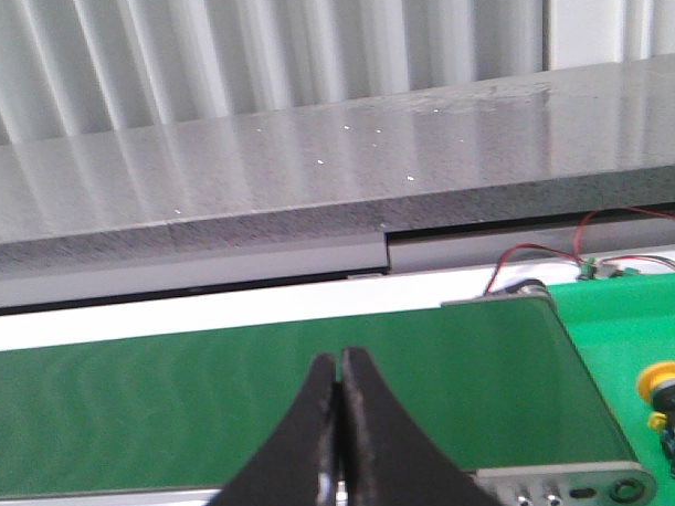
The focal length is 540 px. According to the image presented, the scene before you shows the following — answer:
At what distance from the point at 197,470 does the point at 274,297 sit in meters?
0.302

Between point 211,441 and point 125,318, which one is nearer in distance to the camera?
point 211,441

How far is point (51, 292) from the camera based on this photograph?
63.9 cm

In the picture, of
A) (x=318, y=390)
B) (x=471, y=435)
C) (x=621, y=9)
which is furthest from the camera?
(x=621, y=9)

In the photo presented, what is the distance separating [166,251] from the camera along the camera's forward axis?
591 millimetres

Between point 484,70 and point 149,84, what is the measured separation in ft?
2.024

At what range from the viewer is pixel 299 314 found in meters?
0.550

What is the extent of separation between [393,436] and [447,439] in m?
0.224

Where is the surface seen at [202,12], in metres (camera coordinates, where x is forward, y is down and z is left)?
(0.950, -0.420, 0.235)

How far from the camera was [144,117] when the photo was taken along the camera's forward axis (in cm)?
104.1

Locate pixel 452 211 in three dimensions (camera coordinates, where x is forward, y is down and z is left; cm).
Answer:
(54.6, -4.2, -11.5)

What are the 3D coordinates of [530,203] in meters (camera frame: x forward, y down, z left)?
(0.535, -0.048, -0.189)

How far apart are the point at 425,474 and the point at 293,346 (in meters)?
0.318

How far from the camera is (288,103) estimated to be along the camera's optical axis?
1.009 m

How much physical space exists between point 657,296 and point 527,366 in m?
0.197

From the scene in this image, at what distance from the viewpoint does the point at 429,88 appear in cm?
100.8

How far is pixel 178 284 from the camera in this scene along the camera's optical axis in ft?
2.056

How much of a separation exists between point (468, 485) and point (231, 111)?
1020mm

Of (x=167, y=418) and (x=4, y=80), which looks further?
(x=4, y=80)

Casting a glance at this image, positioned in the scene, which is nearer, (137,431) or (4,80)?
(137,431)

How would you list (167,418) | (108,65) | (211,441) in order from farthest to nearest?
(108,65) → (167,418) → (211,441)

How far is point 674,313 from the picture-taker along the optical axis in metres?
0.453

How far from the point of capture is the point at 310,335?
392 mm
